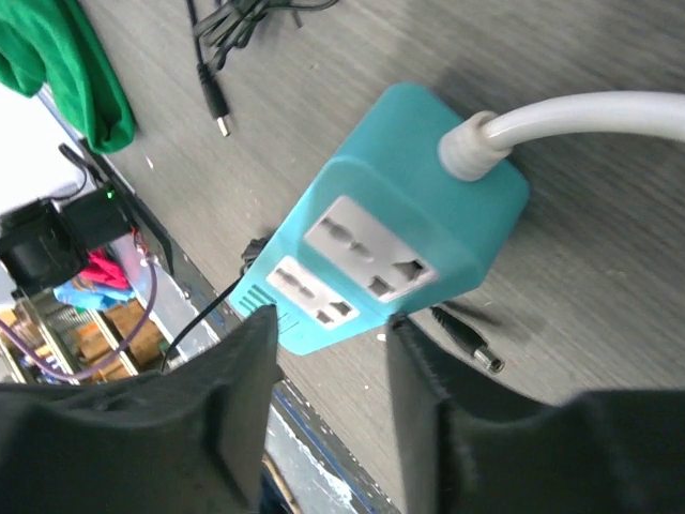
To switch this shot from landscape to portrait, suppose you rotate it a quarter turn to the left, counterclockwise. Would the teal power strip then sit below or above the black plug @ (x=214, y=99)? Above
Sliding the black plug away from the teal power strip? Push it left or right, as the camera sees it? Left
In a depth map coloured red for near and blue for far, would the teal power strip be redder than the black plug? Yes
